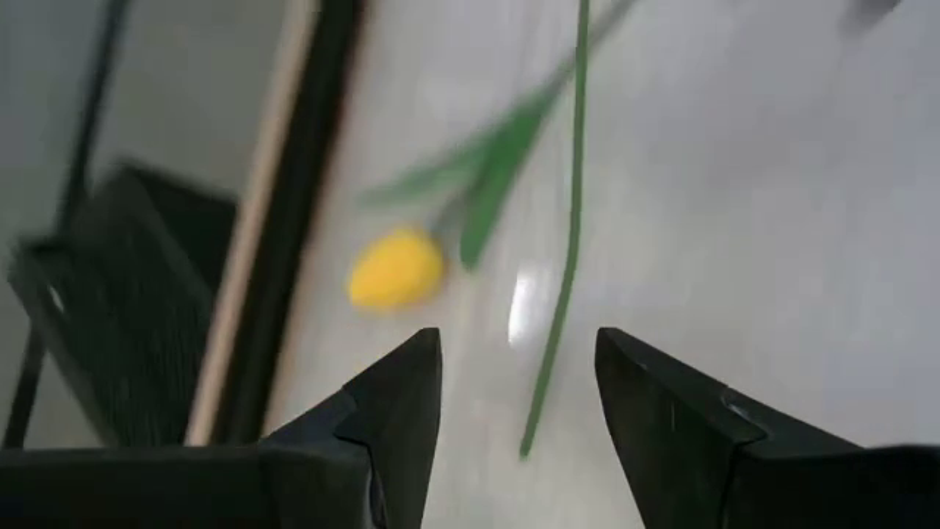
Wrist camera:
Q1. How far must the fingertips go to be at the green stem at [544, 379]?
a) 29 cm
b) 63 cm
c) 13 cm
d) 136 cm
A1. c) 13 cm

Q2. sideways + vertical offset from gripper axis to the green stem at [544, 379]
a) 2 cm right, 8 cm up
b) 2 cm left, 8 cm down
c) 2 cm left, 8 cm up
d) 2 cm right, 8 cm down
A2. d) 2 cm right, 8 cm down

